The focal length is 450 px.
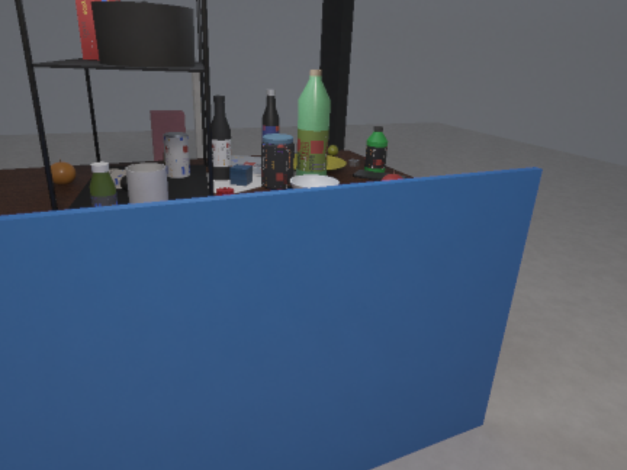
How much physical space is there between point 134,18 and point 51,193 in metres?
0.379

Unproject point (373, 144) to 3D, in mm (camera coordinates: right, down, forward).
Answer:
(189, -286, 1393)

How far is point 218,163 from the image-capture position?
1248 mm

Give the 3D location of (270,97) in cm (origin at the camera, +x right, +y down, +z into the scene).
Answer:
(-14.2, -45.7, 147.1)

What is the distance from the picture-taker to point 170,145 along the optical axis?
1208 millimetres

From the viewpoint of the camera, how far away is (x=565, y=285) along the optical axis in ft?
6.901

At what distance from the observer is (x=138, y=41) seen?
0.848 metres

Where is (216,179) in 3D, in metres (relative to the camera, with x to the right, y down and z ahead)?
(-0.275, -0.160, 1.267)

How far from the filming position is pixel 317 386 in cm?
94.7

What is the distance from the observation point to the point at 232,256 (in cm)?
74.9

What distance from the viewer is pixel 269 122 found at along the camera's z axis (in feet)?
4.880

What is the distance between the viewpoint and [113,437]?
78.0 centimetres

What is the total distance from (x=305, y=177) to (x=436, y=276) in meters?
0.450

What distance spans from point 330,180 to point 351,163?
0.320m

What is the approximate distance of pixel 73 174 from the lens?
1.162 metres
